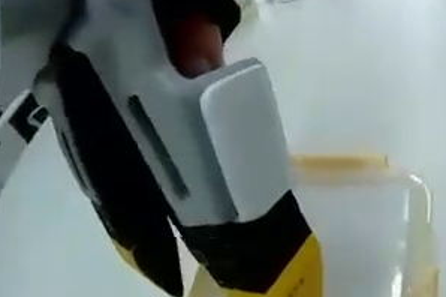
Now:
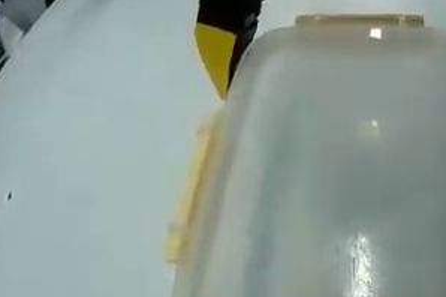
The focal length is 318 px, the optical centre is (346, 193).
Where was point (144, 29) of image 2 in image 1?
hidden
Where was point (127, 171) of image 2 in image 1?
out of view
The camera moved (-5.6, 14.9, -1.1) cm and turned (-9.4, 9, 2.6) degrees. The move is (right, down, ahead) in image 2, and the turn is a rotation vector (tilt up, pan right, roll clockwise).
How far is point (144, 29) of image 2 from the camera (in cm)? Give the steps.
Same point in image 1: hidden, so can't triangulate
Estimated depth ≈ 30.2 cm
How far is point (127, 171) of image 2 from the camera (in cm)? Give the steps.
Same point in image 1: out of view, so can't triangulate
Estimated depth ≈ 21.0 cm
